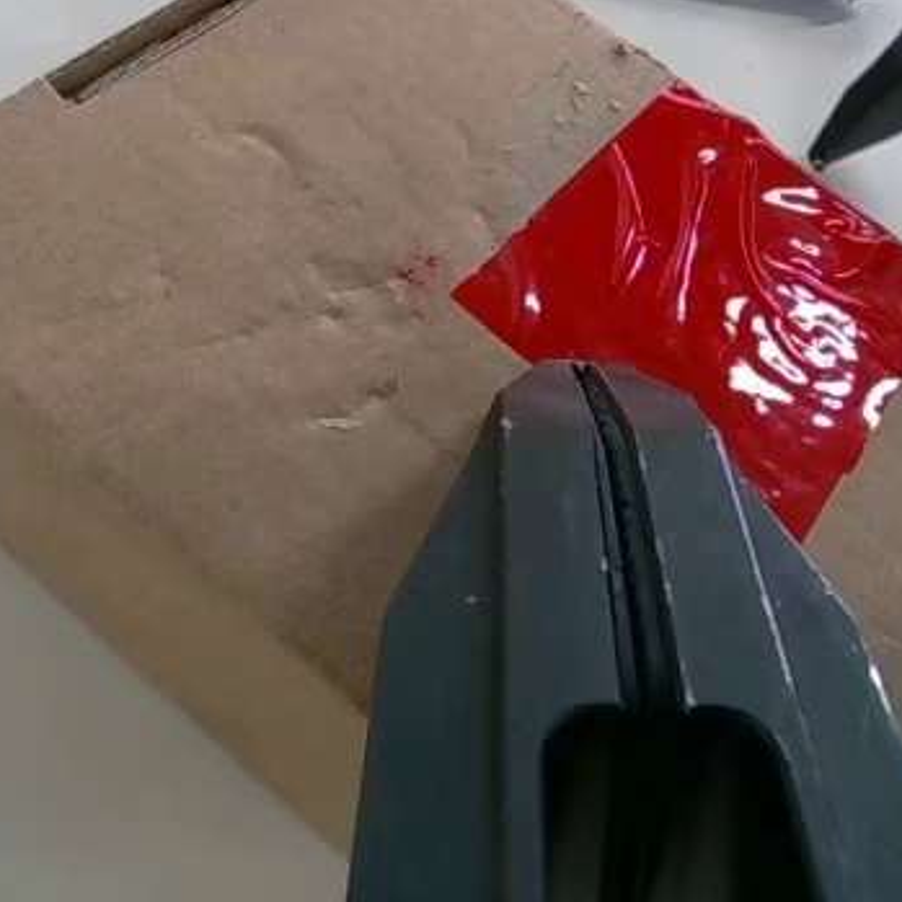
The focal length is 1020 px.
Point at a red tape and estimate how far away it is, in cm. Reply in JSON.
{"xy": [699, 262], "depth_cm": 12.0}
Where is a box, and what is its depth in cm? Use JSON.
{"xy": [169, 339], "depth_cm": 9.8}
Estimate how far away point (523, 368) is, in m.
0.11
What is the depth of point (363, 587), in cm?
8.8
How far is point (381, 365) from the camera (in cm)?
10.4
